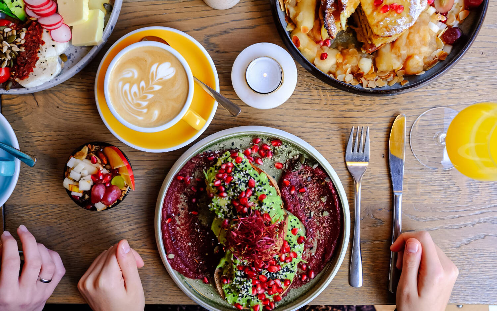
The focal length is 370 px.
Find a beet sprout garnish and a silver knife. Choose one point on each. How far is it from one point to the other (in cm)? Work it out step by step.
Beet sprout garnish: at (254, 238), depth: about 43.4 cm
Silver knife: at (397, 189), depth: about 48.4 cm
Gap in the image plane: about 19.3 cm
Depth gap = 48.4 - 43.4 = 5.0 cm
Total distance = sqrt(gap in the image plane^2 + depth gap^2) = sqrt(19.3^2 + 5.0^2) = 19.9 cm
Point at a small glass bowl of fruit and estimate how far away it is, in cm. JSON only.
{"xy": [98, 176], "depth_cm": 44.7}
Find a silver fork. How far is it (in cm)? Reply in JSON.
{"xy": [357, 171], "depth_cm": 48.2}
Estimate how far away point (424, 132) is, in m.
0.486
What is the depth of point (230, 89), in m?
0.478
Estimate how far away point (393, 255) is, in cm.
48.7
